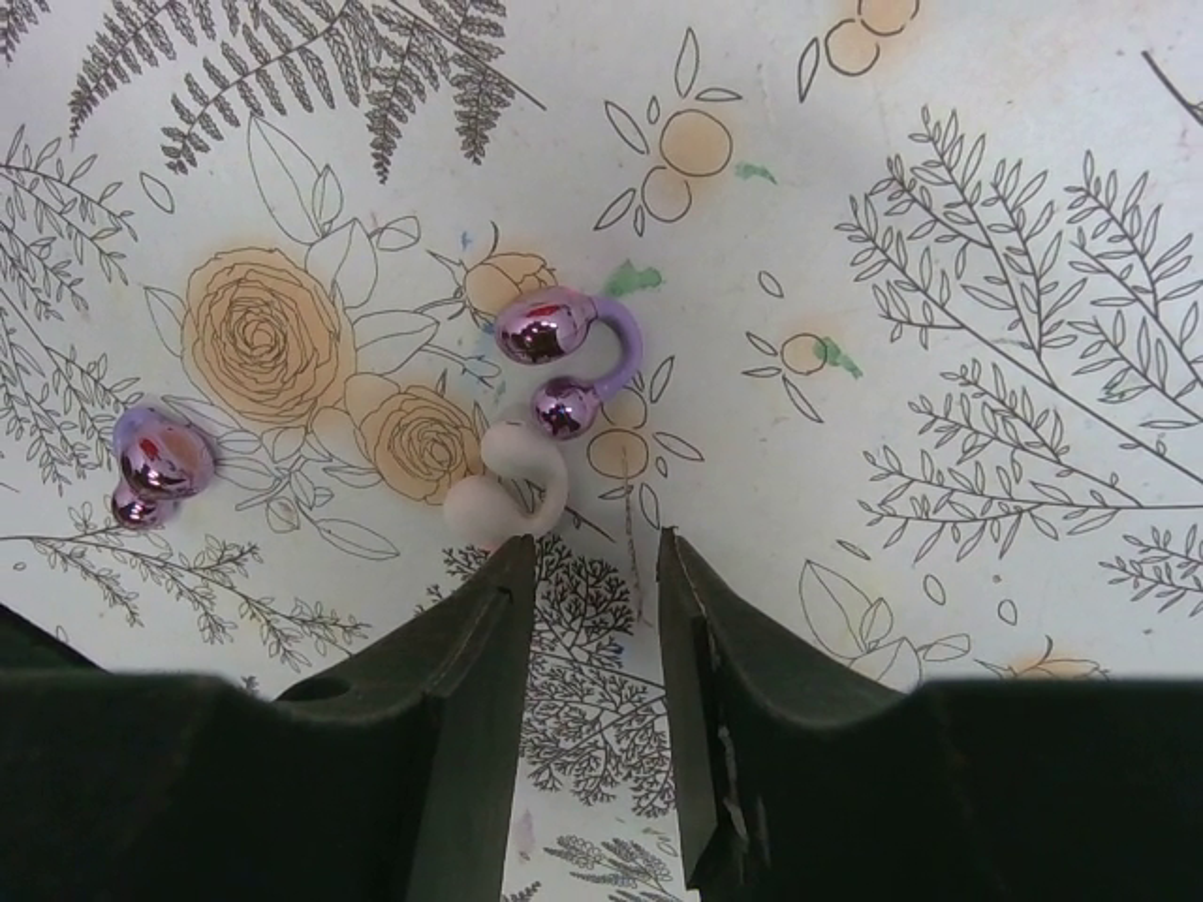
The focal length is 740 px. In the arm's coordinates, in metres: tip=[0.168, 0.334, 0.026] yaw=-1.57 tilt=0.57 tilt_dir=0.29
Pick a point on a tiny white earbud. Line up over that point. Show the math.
Tiny white earbud: pixel (482, 512)
Going straight down, the gripper lands at: (605, 530)
Error right in the picture ≈ -0.027 m
Error up in the picture ≈ 0.004 m
Picture right, in the arm's axes = (cos(yaw), sin(yaw)) = (cos(-1.57), sin(-1.57)) = (0.001, -1.000)
Picture up, in the arm's axes = (-sin(yaw), cos(yaw)) = (1.000, 0.001)
Move = error right × picture right + error up × picture up = -0.027 × (0.001, -1.000) + 0.004 × (1.000, 0.001) = (0.004, 0.027) m
Target = tip + move = (0.168, 0.334) + (0.004, 0.027) = (0.172, 0.361) m
Distance to move = √(0.004² + 0.027²) = 0.027 m
Lined up to begin with (within 0.02 m)? 0.027 ≥ 0.02, so no
